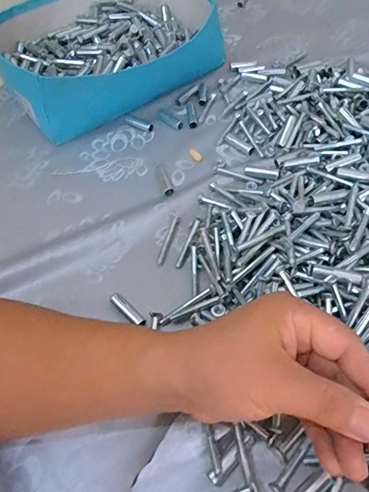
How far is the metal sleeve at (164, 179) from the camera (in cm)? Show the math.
Edge pixels: (160, 165), (170, 196)
True span ~ 3.7 cm
Span in the image = sqrt((170 - 160)**2 + (196 - 165)**2) = 33 px
Focal length ~ 410 px
Depth = focal length * true span / span in the image = 410 * 3.7 / 33 = 46.0 cm
